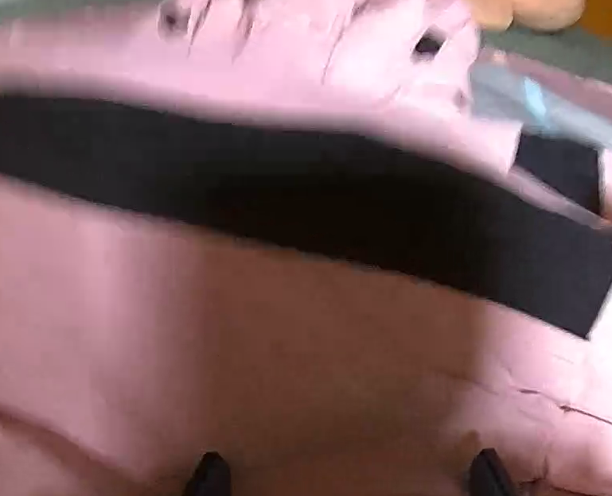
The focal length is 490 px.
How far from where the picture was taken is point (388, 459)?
0.107 m

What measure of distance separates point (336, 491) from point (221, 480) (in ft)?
0.090

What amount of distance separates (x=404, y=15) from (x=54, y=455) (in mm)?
330

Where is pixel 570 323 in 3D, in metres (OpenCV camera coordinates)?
(0.071, 0.018, 0.117)

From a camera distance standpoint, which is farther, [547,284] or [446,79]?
[446,79]

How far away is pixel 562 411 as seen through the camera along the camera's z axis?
10.9 centimetres

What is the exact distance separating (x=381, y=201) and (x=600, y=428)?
87 mm

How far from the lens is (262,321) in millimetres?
121

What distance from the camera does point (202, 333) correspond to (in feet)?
0.395

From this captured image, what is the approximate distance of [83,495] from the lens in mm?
97

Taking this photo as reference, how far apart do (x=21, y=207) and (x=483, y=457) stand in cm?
15.1

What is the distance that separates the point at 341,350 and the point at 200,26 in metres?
0.283

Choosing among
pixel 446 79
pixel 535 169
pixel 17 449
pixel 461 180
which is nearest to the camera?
pixel 17 449

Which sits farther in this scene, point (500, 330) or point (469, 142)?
point (469, 142)

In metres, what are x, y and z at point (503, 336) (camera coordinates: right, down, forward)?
(0.051, 0.022, 0.117)

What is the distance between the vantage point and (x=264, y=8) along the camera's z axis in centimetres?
34.3

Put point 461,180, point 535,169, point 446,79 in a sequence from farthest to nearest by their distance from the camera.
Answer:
point 446,79 > point 535,169 > point 461,180

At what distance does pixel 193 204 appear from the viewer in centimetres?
13.5

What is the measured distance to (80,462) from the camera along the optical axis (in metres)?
0.103

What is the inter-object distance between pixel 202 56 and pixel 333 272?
0.782ft

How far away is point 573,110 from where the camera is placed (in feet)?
1.442

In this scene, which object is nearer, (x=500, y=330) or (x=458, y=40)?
(x=500, y=330)

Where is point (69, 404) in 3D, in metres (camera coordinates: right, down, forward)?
(-0.062, 0.038, 0.111)
